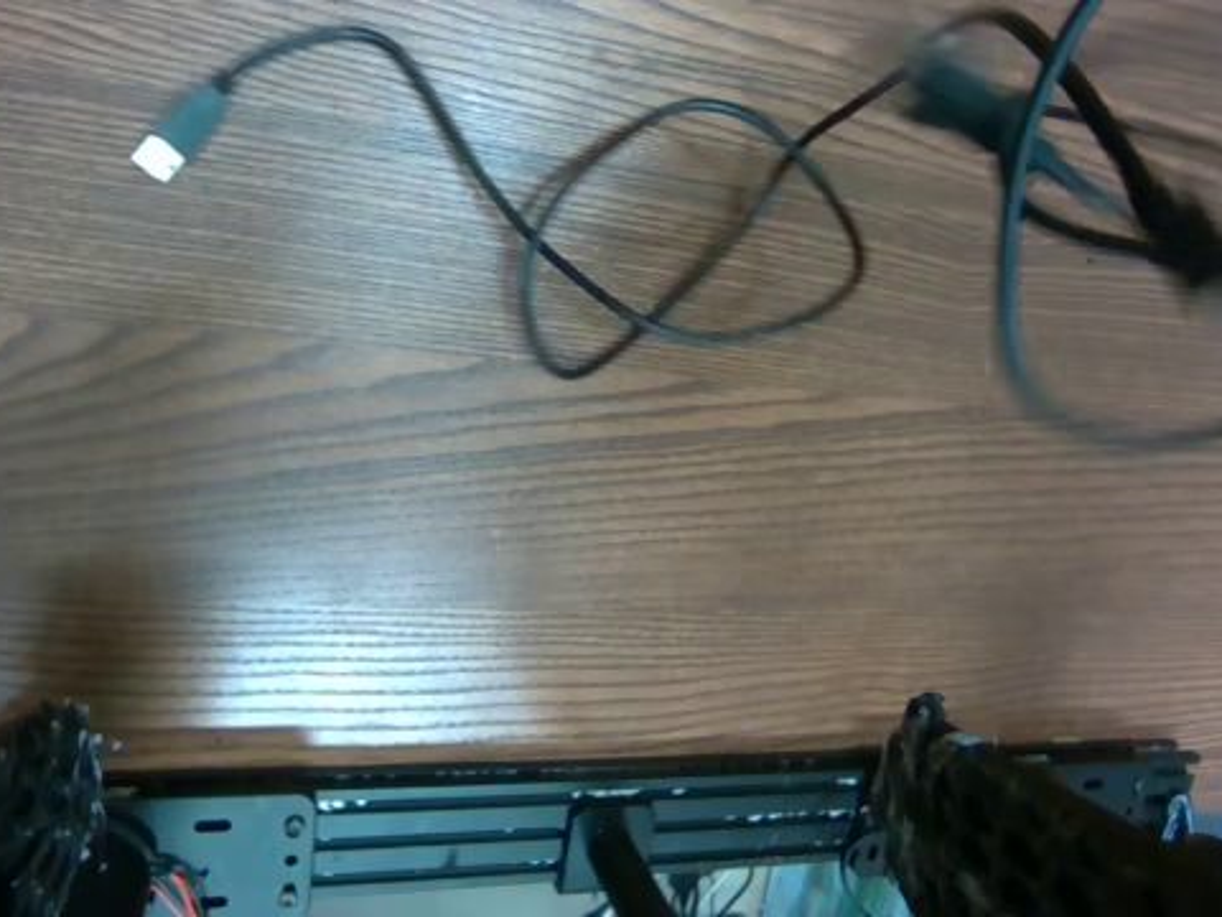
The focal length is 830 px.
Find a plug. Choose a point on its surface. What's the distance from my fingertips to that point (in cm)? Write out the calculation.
Where the fingertips would meet: at (491, 752), depth ~ 9.5 cm
Plug: at (171, 149), depth ~ 32.2 cm
Ahead = object depth - fingertip depth = 32.2 - 9.5 = 22.7 cm
Right of the fingertips ~ -12.7 cm
Down from the fingertips ~ -15.5 cm
Total distance = sqrt(ahead**2 + right**2 + down**2) = sqrt(22.7**2 + (-12.7)**2 + (-15.5)**2) = 30.3 cm
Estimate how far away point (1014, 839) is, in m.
0.075
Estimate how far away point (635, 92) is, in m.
0.358
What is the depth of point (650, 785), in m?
0.432
